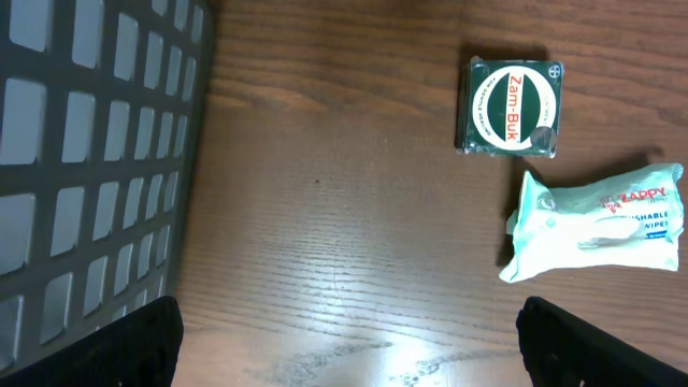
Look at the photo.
Query: How far apart, point to point, are the pale green wipes pack at (597, 219) and the green Zam-Buk tin at (512, 105)? In mm, please.
Result: about 92 millimeters
Query: Which is closer: the pale green wipes pack at (597, 219), the spot at (104, 356)?
Result: the spot at (104, 356)
Query: Under 150 millimeters from the camera, the green Zam-Buk tin at (512, 105)?
Result: nope
Query: Measure the spot at (104, 356) to the spot at (77, 111), straight line. In mm, please.
Result: about 111 millimeters
Query: Compute the depth of the spot at (77, 111) in camera coordinates. In mm, please.
Result: about 138 millimeters
Query: Depth reading at the spot at (243, 135)? In mm, please.
Result: about 271 millimeters
Query: Farther one, the spot at (282, 39) or the spot at (86, 235)?
Result: the spot at (282, 39)
